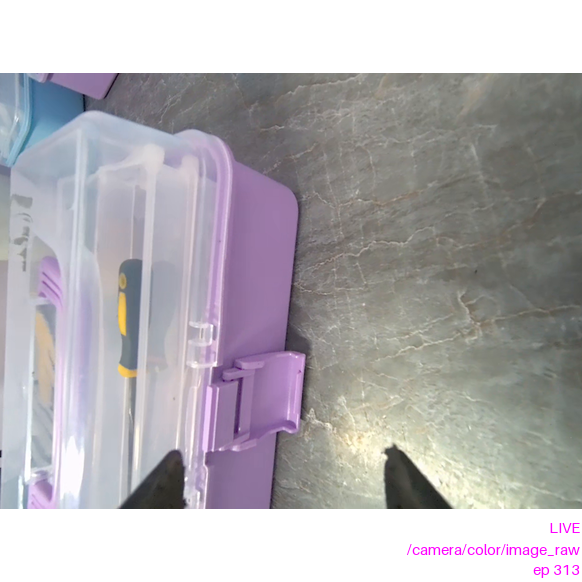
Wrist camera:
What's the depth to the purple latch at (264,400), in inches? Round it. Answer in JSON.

{"value_in": 7}

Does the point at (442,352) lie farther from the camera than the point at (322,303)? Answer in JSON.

{"value": false}

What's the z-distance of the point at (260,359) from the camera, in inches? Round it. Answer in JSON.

{"value_in": 7}

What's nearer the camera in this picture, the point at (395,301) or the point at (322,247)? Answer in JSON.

{"value": "point at (395,301)"}

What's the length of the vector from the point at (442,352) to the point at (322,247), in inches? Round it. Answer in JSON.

{"value_in": 3}

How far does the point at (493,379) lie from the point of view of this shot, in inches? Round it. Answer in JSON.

{"value_in": 6}

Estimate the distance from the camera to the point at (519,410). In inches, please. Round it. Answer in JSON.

{"value_in": 5}

